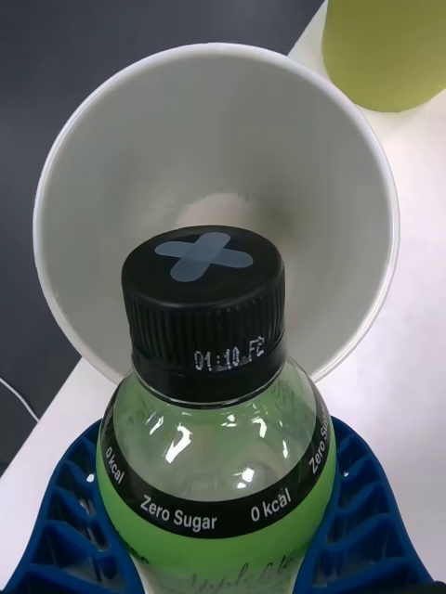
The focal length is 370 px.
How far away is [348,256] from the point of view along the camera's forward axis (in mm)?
250

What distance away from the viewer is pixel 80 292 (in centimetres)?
23.6

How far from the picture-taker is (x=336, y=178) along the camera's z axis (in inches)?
9.79

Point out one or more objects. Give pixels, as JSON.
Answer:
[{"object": "bottle", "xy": [209, 372]}]

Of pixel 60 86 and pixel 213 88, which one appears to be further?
pixel 60 86

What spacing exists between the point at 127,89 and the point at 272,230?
0.786 ft

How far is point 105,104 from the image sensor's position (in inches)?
8.32

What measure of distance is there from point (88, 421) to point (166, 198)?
0.941 feet

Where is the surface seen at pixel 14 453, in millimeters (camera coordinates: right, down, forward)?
(-734, 547, 1282)

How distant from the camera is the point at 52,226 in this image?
0.216 m

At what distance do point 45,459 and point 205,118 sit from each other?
437mm

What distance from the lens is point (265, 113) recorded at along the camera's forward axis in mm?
251

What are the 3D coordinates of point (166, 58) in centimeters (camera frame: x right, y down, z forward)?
(-3.1, -13.5, 20.2)

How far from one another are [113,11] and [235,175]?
111.1 cm

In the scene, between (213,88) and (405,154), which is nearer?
(213,88)

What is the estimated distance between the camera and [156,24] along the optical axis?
43.23 inches

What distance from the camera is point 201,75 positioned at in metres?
0.218

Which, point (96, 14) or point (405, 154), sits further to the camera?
point (96, 14)
